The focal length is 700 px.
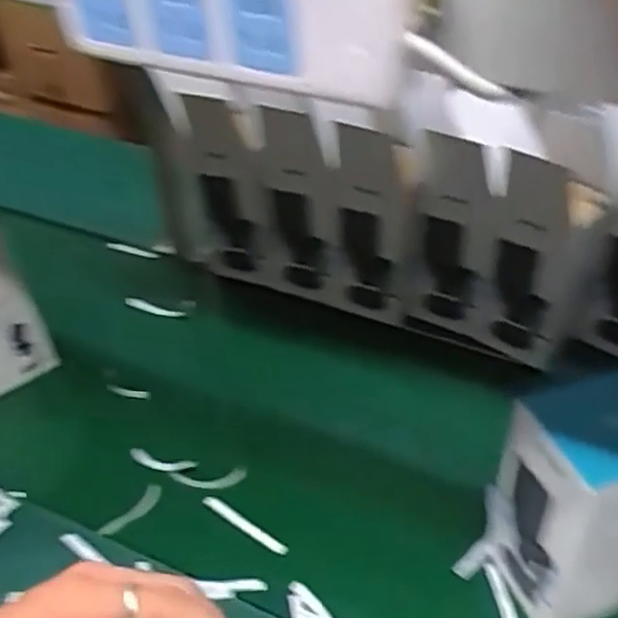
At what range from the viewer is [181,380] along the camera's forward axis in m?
1.081

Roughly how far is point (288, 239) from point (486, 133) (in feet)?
1.212

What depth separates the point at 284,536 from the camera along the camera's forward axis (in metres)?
0.771

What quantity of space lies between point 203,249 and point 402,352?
0.420 m

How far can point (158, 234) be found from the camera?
1.285 metres

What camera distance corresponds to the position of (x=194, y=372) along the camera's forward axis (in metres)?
1.096

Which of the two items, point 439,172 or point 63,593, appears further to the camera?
point 439,172

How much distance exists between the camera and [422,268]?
3.304 ft

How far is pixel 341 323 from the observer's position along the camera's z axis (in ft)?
3.640

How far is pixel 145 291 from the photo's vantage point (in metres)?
1.162

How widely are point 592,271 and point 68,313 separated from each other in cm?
80.5

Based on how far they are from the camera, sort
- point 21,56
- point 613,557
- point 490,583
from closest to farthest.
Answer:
point 613,557 → point 490,583 → point 21,56

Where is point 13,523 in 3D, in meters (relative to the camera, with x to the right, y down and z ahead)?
(-0.335, 0.246, 0.813)

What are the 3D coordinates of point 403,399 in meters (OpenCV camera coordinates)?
(0.138, 0.132, 1.008)

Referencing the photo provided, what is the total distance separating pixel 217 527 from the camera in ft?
2.623

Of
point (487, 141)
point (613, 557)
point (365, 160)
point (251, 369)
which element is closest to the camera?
point (613, 557)

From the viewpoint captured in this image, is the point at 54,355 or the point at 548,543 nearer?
the point at 548,543

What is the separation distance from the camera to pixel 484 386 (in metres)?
0.983

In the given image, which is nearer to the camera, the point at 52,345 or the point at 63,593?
the point at 63,593

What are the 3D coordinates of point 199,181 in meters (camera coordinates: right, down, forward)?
(-0.166, -0.193, 1.143)

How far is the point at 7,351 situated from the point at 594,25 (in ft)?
2.945

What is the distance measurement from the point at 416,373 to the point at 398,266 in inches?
6.31

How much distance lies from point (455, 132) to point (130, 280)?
61.4cm
